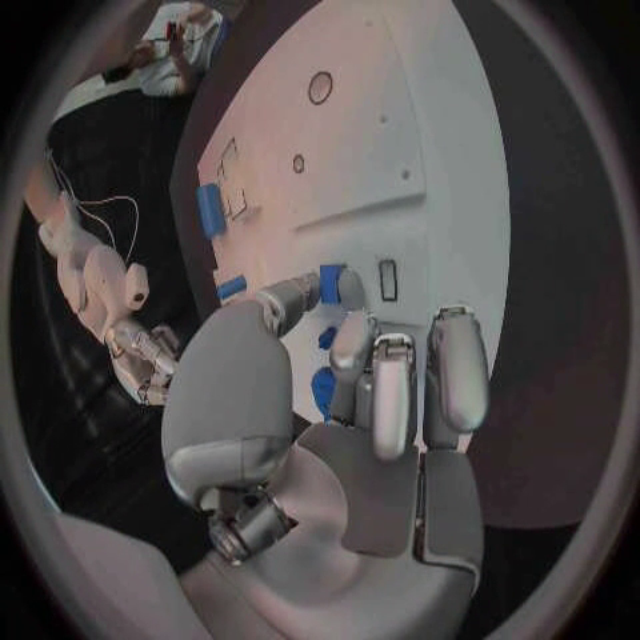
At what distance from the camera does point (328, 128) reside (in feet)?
0.339

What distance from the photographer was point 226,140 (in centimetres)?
17.8

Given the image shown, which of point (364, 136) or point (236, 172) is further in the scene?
point (236, 172)

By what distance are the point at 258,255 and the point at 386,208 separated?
0.159m

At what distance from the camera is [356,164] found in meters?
0.102

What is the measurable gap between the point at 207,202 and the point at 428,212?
273 mm

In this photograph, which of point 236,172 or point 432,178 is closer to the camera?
point 432,178

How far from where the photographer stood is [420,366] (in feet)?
0.407

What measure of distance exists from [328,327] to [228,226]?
197 millimetres

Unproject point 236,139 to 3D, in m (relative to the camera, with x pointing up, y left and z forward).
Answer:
(0.155, 0.093, 0.149)

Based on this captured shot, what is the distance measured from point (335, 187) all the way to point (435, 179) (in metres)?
0.067

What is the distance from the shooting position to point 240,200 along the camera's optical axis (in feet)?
0.555

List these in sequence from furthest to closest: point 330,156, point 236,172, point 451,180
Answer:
point 236,172
point 330,156
point 451,180

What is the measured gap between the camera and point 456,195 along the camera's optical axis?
0.255ft

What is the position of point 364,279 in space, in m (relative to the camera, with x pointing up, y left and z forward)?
(0.022, -0.031, 0.130)

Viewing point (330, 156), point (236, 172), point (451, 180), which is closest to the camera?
point (451, 180)

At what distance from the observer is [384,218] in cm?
11.0

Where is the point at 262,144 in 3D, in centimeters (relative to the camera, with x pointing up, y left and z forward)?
(13.9, 6.0, 14.5)

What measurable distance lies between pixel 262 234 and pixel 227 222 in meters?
0.094

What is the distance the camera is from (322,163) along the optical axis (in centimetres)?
11.6

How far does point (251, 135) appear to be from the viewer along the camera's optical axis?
0.149 meters

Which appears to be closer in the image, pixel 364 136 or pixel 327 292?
pixel 364 136

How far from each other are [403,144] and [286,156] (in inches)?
3.91
